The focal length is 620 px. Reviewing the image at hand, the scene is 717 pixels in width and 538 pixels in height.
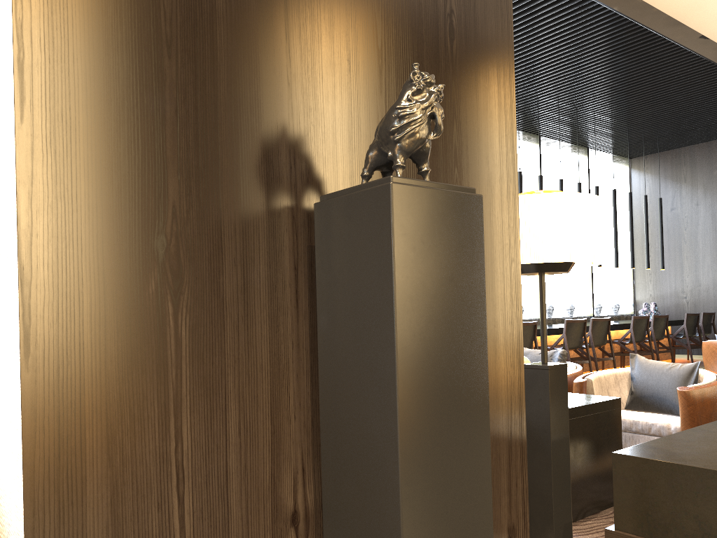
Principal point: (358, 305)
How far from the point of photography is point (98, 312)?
1.04 m

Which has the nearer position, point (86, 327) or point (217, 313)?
point (86, 327)

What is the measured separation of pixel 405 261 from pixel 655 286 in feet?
41.1

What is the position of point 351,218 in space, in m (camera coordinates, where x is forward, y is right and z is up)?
(1.16, -0.01, 0.16)

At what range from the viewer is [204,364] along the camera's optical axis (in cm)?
116

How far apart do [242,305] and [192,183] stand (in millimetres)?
247

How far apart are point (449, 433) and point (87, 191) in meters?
0.76

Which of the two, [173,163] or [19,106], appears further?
[173,163]

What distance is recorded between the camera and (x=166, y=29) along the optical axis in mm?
1129

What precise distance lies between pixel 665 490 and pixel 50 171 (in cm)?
177

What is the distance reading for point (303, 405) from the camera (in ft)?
4.23

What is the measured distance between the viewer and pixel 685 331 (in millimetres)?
9630

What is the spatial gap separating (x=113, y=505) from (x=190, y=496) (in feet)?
0.45

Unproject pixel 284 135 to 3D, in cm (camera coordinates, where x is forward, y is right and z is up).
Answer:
(128, -15, 35)

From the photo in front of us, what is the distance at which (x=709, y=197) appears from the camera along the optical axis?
448 inches

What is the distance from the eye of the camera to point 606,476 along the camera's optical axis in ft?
9.76

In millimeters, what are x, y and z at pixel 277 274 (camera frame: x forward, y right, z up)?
(1259, -164, 62)

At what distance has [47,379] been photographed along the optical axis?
3.25 feet

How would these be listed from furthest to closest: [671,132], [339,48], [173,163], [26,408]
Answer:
1. [671,132]
2. [339,48]
3. [173,163]
4. [26,408]

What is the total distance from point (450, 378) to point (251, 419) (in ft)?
1.30

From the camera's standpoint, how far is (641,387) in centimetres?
366

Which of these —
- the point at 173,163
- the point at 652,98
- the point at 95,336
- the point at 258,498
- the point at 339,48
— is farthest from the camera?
the point at 652,98

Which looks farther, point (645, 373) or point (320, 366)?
point (645, 373)
